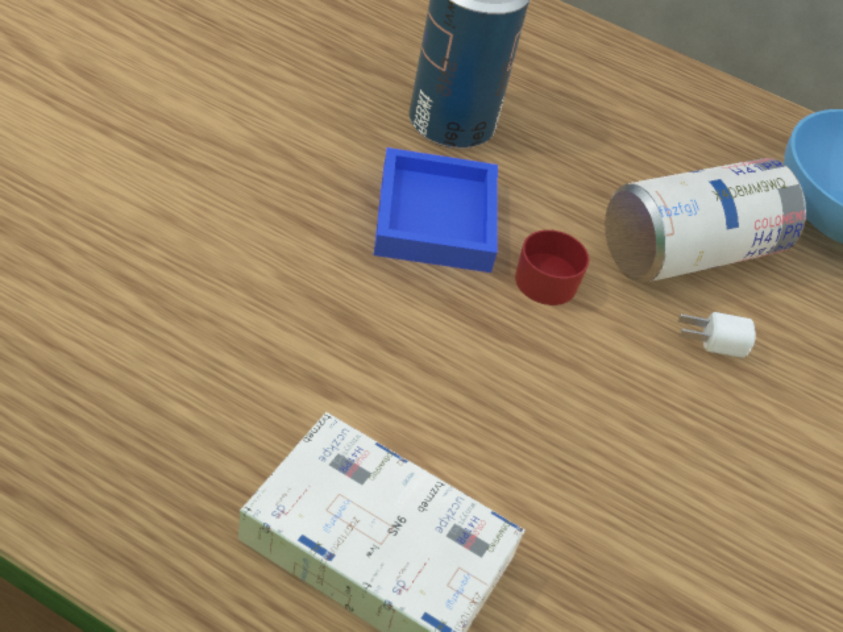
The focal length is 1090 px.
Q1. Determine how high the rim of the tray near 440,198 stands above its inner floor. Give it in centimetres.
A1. 1.2 cm.

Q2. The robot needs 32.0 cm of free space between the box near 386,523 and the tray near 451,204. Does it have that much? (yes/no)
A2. No.

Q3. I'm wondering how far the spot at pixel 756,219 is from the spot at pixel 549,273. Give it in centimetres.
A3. 13.9 cm.

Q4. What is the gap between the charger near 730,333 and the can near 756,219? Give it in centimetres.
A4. 2.8 cm.

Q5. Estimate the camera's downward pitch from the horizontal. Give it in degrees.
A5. 47°.

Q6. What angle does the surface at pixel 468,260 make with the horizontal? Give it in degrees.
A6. 90°.

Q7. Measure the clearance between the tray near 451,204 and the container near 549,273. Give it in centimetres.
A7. 1.5 cm.

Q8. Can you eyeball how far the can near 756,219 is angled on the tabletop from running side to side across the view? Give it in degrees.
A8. 23°.

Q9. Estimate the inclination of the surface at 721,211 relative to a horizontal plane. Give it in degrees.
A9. 35°.

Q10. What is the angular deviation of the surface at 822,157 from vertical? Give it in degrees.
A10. 42°.

